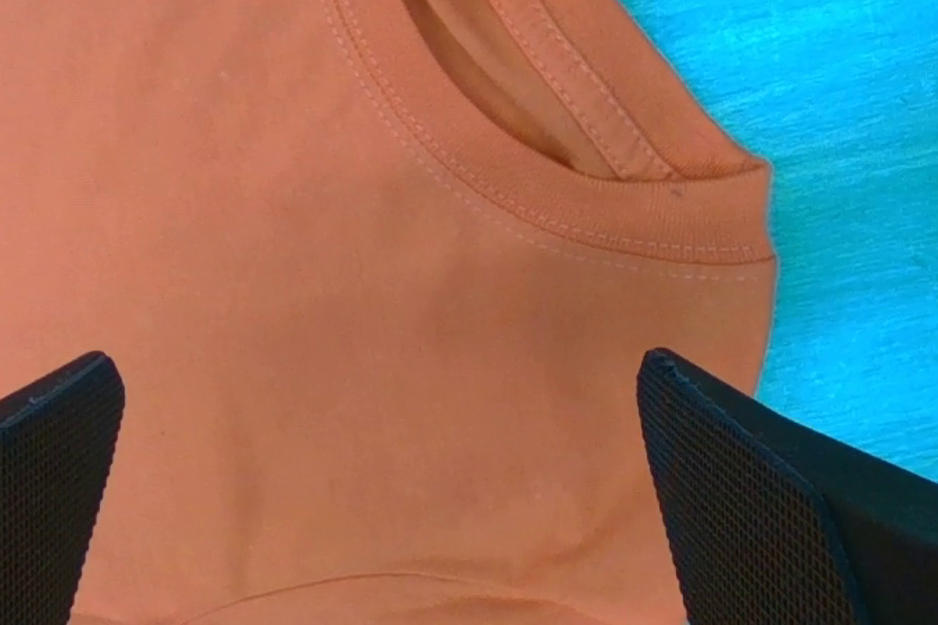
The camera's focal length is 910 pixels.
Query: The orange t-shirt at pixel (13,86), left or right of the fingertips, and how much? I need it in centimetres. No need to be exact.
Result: 12 centimetres left
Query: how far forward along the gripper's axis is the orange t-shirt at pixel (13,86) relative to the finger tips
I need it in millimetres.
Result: 138 millimetres
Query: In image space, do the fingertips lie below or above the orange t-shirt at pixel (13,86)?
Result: below
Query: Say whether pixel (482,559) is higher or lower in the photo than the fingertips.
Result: lower
